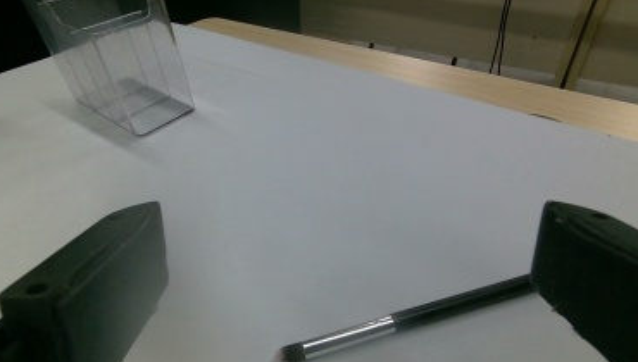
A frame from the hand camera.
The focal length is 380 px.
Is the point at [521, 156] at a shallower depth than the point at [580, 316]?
nope
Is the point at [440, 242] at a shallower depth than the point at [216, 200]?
yep
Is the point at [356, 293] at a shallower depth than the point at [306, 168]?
yep
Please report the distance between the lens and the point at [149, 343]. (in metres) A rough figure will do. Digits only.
0.17
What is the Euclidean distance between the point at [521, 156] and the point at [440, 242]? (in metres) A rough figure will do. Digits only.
0.10
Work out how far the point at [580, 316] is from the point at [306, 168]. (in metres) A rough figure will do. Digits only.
0.20
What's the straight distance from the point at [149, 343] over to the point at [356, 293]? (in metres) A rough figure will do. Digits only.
0.10
